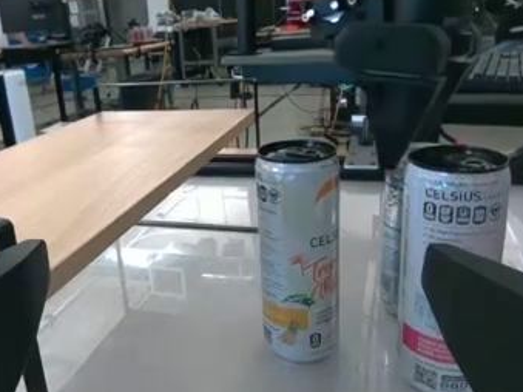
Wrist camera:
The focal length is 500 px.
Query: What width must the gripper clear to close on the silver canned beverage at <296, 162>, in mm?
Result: I'd estimate 54mm.
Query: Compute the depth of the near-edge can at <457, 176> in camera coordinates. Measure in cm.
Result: Around 28cm.
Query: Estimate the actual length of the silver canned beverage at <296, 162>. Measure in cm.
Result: 16cm.
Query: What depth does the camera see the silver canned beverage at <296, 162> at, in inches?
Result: Roughly 13in.
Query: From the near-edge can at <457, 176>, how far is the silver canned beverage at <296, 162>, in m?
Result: Looks like 0.09m.
